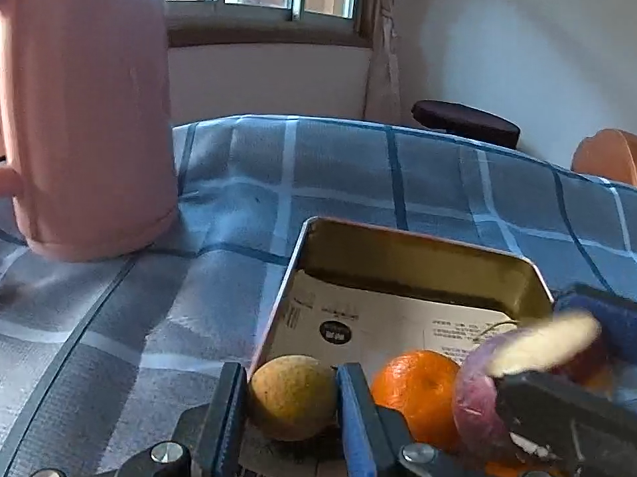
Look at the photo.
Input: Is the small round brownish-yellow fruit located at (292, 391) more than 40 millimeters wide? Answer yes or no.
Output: no
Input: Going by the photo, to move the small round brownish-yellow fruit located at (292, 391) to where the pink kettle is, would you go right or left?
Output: left
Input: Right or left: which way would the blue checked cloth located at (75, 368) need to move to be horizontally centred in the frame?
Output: right
